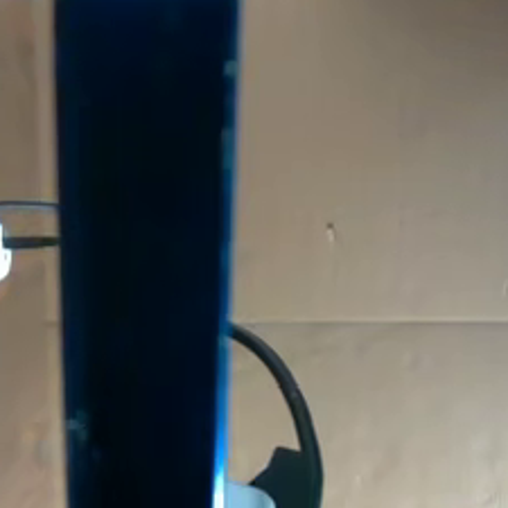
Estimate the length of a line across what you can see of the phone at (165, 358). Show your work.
Actual size: about 1.2 cm
Edges: (64, 358), (224, 358)
Size in pixels = 224 - 64 = 160 px
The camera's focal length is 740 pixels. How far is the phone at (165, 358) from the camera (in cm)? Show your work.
Depth = focal length * actual size / size in pixels = 740 * 1.2 / 160 = 5.5 cm
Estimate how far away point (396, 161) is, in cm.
85.0
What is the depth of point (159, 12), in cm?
4.7
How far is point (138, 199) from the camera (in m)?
0.051
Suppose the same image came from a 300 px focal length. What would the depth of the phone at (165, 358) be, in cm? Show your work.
Depth = focal length * actual size / size in pixels = 300 * 1.2 / 160 = 2.2 cm
